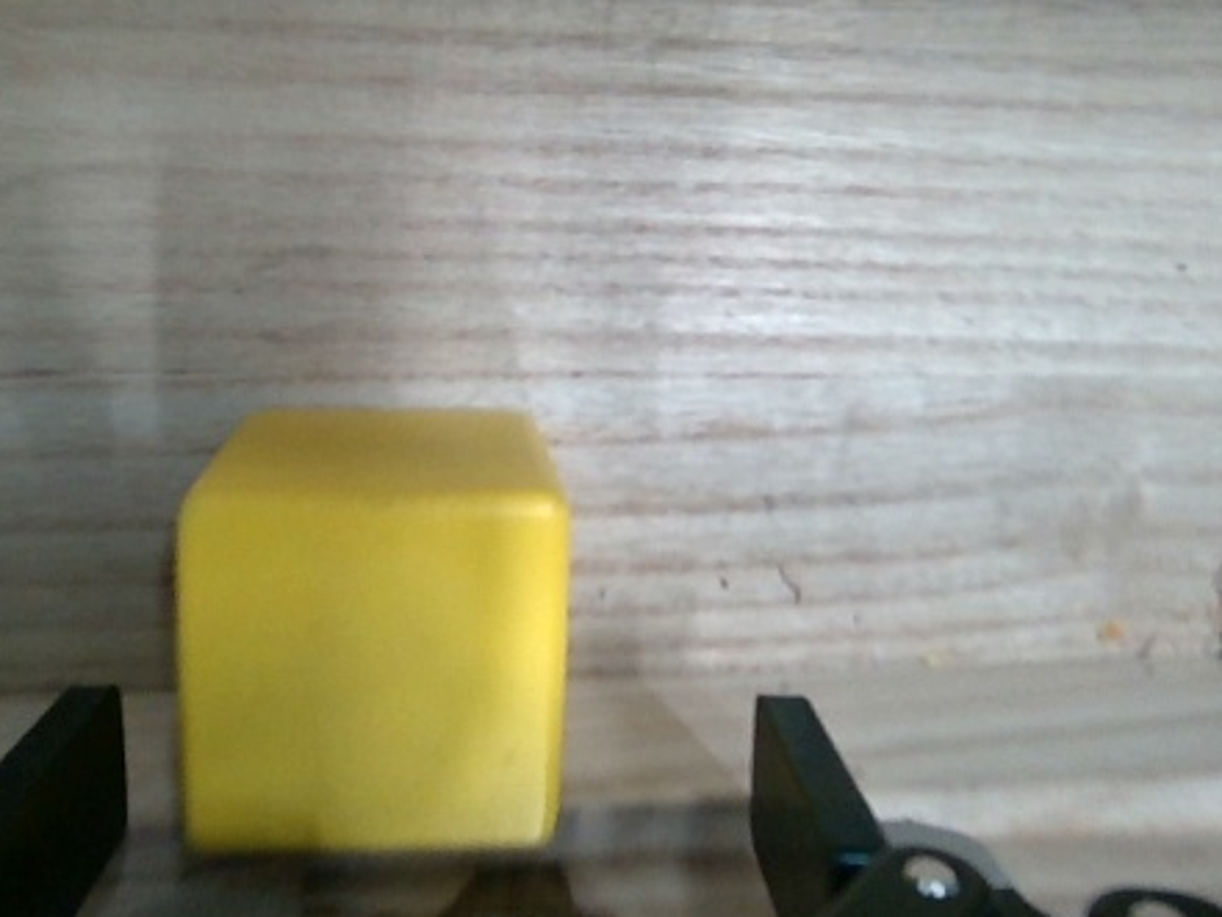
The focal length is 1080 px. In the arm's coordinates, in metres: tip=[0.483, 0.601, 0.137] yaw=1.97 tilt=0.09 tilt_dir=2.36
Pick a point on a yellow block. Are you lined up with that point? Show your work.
Yellow block: at (375, 555)
Spot straight below the gripper: (449, 721)
Offset right in the image ≈ -0.009 m
Offset up in the image ≈ 0.035 m
Image right, in the arm's axes = (cos(yaw), sin(yaw)) = (cos(1.97), sin(1.97)) = (-0.389, 0.921)
Image up, in the arm's axes = (-sin(yaw), cos(yaw)) = (-0.921, -0.389)
Move = offset right × image right + offset up × image up = -0.009 × (-0.389, 0.921) + 0.035 × (-0.921, -0.389) = (-0.029, -0.022) m
Goal = tip + move = (0.483, 0.601) + (-0.029, -0.022) = (0.454, 0.579) m
Distance to move = √((-0.029)² + (-0.022)²) = 0.036 m
Lined up (within 0.02 m)? 0.036 ≥ 0.02, so no
